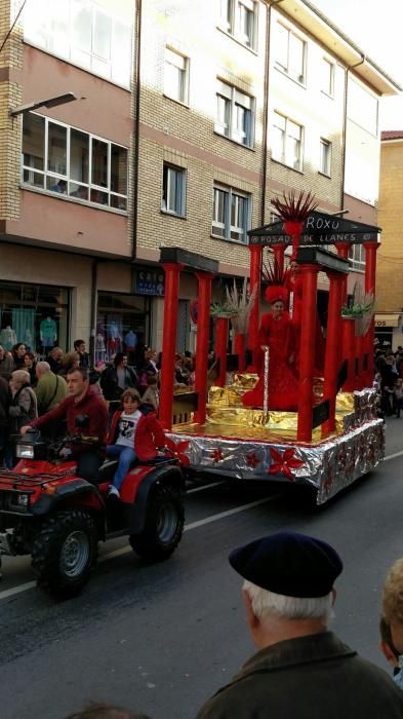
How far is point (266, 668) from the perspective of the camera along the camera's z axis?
1.69 meters

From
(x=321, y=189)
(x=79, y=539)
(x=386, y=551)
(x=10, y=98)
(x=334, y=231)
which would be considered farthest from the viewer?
(x=321, y=189)

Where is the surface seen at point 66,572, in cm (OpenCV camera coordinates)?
(-99, 156, 530)

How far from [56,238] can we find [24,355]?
163 inches

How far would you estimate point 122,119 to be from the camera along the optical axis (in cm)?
1692

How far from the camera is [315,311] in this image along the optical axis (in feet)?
27.7

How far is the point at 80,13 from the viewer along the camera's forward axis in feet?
51.0

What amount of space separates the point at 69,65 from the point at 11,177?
311 centimetres

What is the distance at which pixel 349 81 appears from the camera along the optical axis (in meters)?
28.1

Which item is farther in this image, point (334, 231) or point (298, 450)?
point (334, 231)

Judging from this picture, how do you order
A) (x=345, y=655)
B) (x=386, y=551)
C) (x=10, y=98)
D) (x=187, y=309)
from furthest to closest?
(x=187, y=309) → (x=10, y=98) → (x=386, y=551) → (x=345, y=655)

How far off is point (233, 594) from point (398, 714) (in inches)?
165

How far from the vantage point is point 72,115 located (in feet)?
50.6

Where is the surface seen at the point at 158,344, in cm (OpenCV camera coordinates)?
(-118, -41, 1975)

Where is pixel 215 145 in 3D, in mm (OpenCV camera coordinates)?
(409, -6095, 20594)

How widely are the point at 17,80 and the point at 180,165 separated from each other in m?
5.89

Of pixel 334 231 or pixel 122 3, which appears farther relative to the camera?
pixel 122 3

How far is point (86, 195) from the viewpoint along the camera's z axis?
16.2m

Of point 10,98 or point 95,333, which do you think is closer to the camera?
point 10,98

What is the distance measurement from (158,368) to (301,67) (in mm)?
15288

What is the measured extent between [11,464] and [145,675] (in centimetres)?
561

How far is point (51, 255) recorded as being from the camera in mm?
15969

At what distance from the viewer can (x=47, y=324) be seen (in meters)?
16.3
